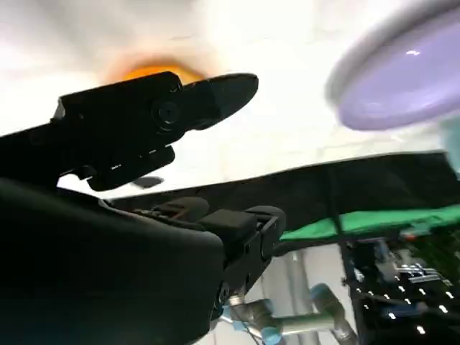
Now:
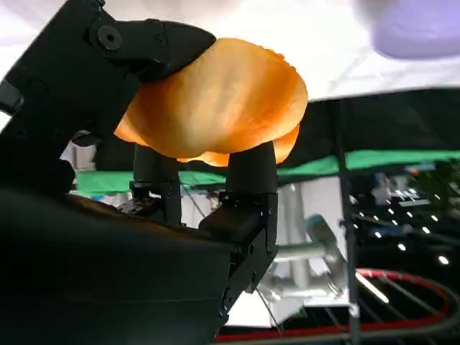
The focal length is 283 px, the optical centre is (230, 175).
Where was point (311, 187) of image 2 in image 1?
[313, 256]
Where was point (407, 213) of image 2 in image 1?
[419, 290]
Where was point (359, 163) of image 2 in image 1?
[354, 225]
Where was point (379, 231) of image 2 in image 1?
[392, 312]
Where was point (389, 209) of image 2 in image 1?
[399, 286]
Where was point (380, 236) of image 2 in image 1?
[394, 317]
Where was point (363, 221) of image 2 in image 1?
[373, 300]
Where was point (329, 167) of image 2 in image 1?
[327, 229]
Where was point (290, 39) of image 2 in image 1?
[285, 117]
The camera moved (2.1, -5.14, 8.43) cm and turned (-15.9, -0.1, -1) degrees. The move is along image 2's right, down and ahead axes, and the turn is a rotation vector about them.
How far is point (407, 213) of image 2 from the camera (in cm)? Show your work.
In image 1: (419, 290)
Lens distortion: small
Without the rotation = (419, 290) rotated by (15.9, 0.1, 1) degrees = (405, 209)
Shift in y = 209 - 213 = -4 px, too small to triangulate
Depth: about 465.2 cm
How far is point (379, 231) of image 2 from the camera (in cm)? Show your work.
In image 1: (392, 312)
Lens distortion: small
Without the rotation = (392, 312) rotated by (15.9, 0.1, 1) degrees = (377, 227)
Shift in y = 227 - 231 = -4 px, too small to triangulate
Depth: about 490.2 cm
